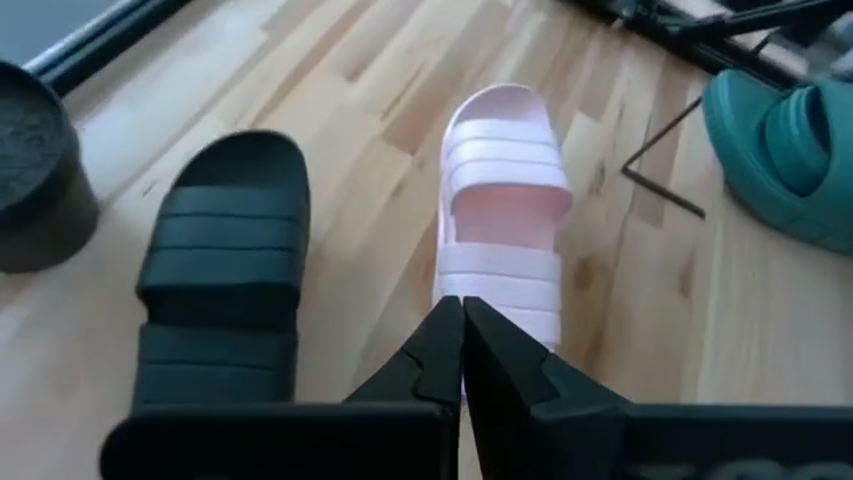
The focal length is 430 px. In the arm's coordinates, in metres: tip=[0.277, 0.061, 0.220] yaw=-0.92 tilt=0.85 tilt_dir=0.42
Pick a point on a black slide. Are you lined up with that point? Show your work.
Black slide: at (220, 275)
Going straight down, the gripper lands at: (365, 413)
Error right in the image ≈ -0.095 m
Error up in the image ≈ 0.061 m
Image right, in the arm's axes = (cos(yaw), sin(yaw)) = (cos(-0.92), sin(-0.92)) = (0.606, -0.796)
Image up, in the arm's axes = (-sin(yaw), cos(yaw)) = (0.796, 0.606)
Move = error right × image right + error up × image up = -0.095 × (0.606, -0.796) + 0.061 × (0.796, 0.606) = (-0.009, 0.113) m
New position = tip + move = (0.277, 0.061) + (-0.009, 0.113) = (0.268, 0.174) m
Distance to move = √((-0.009)² + 0.113²) = 0.113 m
Lined up (within 0.02 m)? 0.113 ≥ 0.02, so no
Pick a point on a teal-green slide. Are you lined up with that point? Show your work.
Teal-green slide: at (780, 132)
Going straight down, the gripper lands at: (365, 413)
Error right in the image ≈ 0.229 m
Error up in the image ≈ 0.151 m
Image right, in the arm's axes = (cos(yaw), sin(yaw)) = (cos(-0.92), sin(-0.92)) = (0.606, -0.796)
Image up, in the arm's axes = (-sin(yaw), cos(yaw)) = (0.796, 0.606)
Move = error right × image right + error up × image up = 0.229 × (0.606, -0.796) + 0.151 × (0.796, 0.606) = (0.259, -0.091) m
New position = tip + move = (0.277, 0.061) + (0.259, -0.091) = (0.536, -0.030) m
Distance to move = √(0.259² + (-0.091)²) = 0.275 m
Lined up (within 0.02 m)? 0.275 ≥ 0.02, so no
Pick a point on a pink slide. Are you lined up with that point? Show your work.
Pink slide: at (504, 200)
Going straight down, the gripper lands at: (365, 413)
Error right in the image ≈ 0.087 m
Error up in the image ≈ 0.146 m
Image right, in the arm's axes = (cos(yaw), sin(yaw)) = (cos(-0.92), sin(-0.92)) = (0.606, -0.796)
Image up, in the arm's axes = (-sin(yaw), cos(yaw)) = (0.796, 0.606)
Move = error right × image right + error up × image up = 0.087 × (0.606, -0.796) + 0.146 × (0.796, 0.606) = (0.169, 0.019) m
New position = tip + move = (0.277, 0.061) + (0.169, 0.019) = (0.446, 0.080) m
Distance to move = √(0.169² + 0.019²) = 0.170 m
Lined up (within 0.02 m)? 0.170 ≥ 0.02, so no
